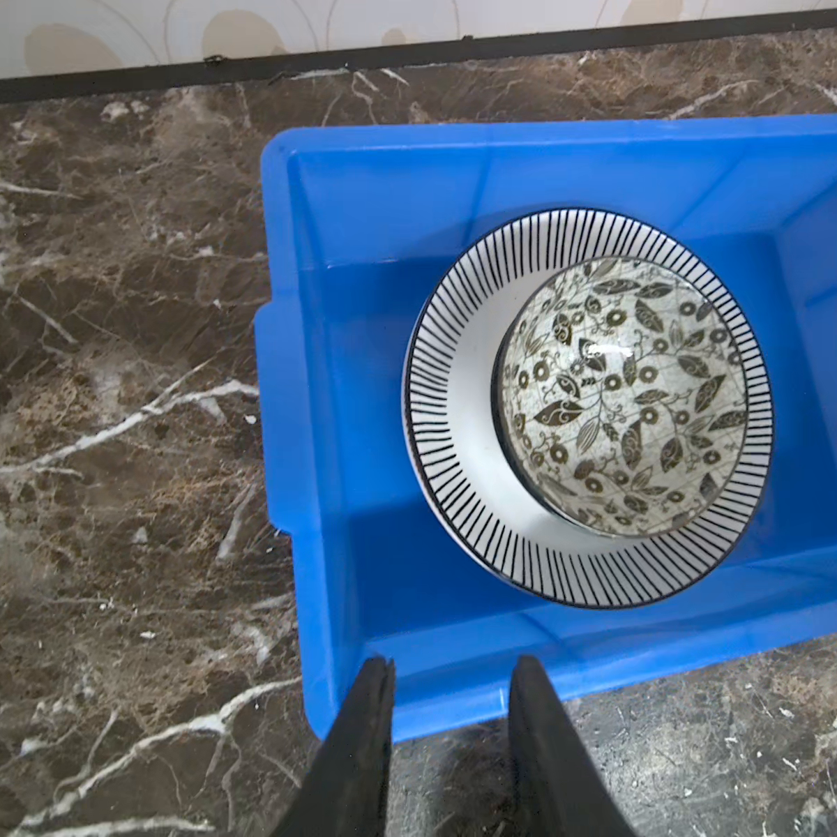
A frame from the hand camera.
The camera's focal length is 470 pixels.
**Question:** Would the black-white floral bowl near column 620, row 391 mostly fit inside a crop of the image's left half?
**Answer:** no

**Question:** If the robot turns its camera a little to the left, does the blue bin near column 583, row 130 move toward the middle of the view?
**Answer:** no

